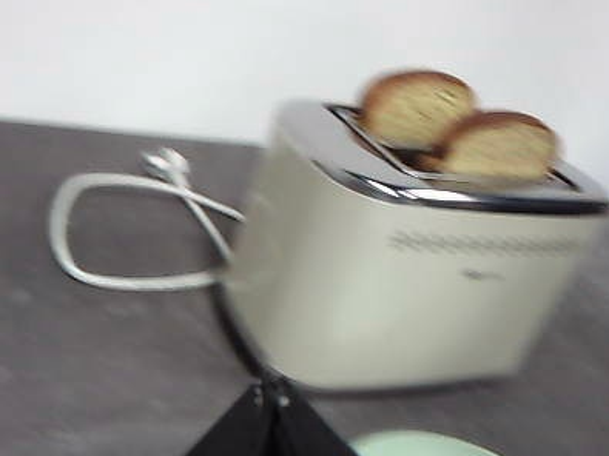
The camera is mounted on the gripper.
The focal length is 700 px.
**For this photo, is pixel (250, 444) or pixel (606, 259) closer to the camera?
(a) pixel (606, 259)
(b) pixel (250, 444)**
b

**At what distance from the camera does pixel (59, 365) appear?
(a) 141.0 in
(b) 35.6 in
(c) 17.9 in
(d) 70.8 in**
c

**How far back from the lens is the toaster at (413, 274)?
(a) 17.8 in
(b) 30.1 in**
a

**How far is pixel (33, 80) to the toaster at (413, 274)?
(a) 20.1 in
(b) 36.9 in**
a

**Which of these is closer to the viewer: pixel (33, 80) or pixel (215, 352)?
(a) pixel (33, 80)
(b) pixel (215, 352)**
b

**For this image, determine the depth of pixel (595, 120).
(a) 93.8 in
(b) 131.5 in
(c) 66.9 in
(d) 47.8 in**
d

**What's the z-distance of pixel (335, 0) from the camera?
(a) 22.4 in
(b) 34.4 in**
b

